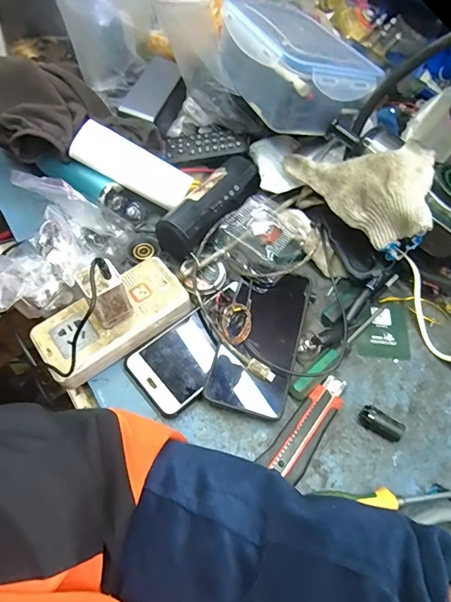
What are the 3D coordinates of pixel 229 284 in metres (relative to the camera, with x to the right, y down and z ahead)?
(0.004, -0.018, 0.451)

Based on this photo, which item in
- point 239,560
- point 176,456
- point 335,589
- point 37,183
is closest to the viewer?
point 335,589

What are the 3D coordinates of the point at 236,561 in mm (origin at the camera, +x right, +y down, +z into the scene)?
(6, 149, 232)

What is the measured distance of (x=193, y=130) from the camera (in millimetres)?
567

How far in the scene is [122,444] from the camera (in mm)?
281

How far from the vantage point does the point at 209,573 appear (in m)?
0.229

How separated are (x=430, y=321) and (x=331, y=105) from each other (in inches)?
10.33

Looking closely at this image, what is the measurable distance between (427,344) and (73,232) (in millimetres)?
397

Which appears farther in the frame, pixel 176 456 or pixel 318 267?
pixel 318 267

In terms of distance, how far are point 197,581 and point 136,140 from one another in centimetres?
45.0

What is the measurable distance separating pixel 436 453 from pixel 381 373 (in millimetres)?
86

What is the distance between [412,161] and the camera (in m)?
0.393

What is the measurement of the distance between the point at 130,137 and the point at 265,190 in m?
0.176

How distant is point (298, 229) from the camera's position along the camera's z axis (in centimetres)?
45.3

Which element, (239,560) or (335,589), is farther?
(239,560)

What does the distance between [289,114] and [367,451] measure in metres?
0.351

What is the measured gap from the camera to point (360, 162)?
39.4 cm

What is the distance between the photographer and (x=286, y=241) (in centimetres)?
41.8

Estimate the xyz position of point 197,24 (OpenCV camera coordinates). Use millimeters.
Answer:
(-31, -301, 439)

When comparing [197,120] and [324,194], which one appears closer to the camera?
[324,194]

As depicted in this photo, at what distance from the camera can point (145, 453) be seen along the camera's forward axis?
0.926 ft

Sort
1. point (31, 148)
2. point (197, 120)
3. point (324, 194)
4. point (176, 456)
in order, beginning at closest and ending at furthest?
point (176, 456) → point (324, 194) → point (31, 148) → point (197, 120)

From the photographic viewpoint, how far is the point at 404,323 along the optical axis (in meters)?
0.439
